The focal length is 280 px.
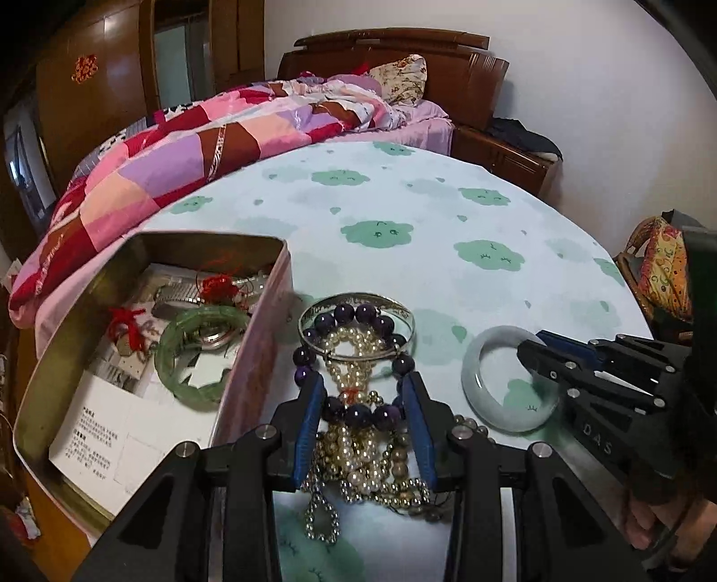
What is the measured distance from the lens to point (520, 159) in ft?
3.218

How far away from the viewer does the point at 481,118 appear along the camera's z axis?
1.077 metres

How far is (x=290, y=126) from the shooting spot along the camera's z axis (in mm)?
752

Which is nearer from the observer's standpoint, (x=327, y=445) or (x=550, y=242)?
(x=327, y=445)

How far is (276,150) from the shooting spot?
71.4cm

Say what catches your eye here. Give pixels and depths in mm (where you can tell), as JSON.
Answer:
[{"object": "silver bangle", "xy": [359, 305]}, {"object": "paper booklet", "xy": [130, 443]}, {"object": "green bangle", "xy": [202, 354]}, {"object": "open pink tin", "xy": [265, 367], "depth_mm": 137}, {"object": "patchwork quilt", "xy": [215, 148], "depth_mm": 590}, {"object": "dark purple bead bracelet", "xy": [354, 354]}]

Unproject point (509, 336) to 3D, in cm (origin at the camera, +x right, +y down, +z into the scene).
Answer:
(9.8, 1.9, 16.4)

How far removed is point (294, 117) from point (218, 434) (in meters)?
1.010

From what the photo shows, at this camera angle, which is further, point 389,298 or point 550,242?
point 550,242

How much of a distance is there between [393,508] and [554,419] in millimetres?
112

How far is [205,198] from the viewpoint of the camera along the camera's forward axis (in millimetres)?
271

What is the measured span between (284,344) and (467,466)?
130mm

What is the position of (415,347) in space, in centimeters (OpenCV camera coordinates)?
(3.4, 2.4, 16.8)

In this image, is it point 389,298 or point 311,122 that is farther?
point 311,122

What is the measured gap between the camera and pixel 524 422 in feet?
0.422

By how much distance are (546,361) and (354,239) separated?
176 mm

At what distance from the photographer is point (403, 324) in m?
0.177

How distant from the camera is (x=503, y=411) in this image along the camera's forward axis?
13.4cm
